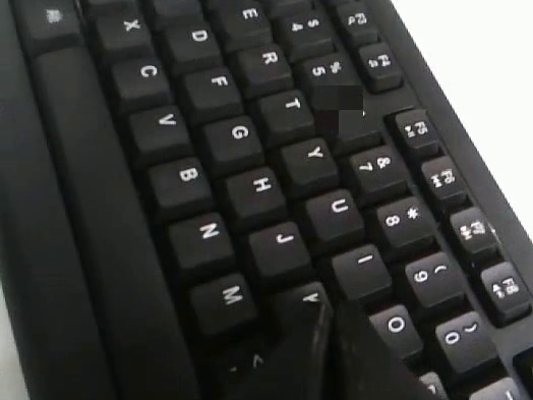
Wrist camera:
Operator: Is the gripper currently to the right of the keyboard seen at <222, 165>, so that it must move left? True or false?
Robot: True
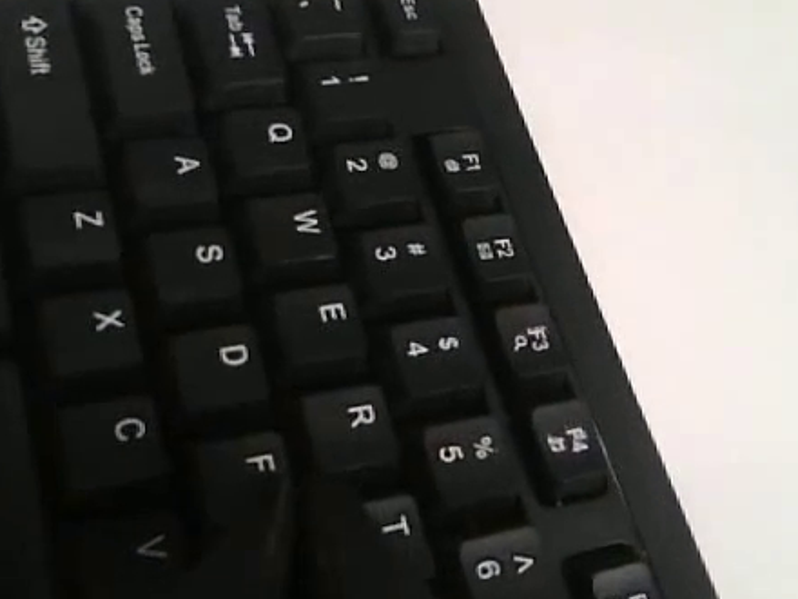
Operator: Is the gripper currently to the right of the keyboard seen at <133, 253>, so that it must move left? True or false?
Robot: True
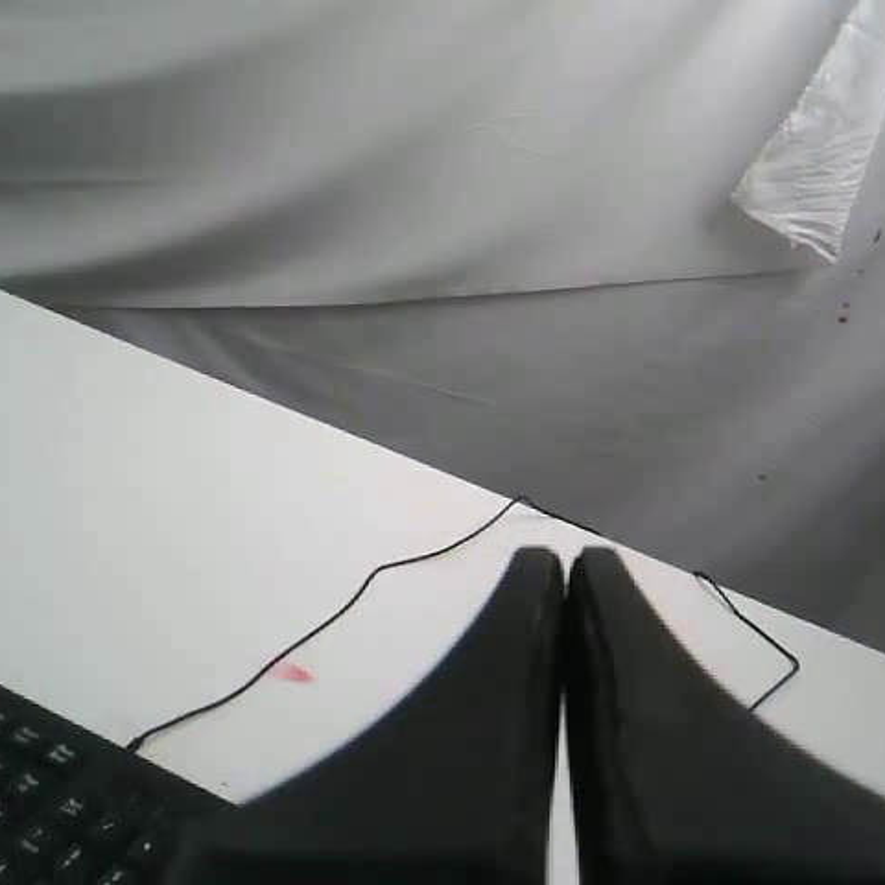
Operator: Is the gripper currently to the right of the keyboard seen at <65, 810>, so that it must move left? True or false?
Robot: True
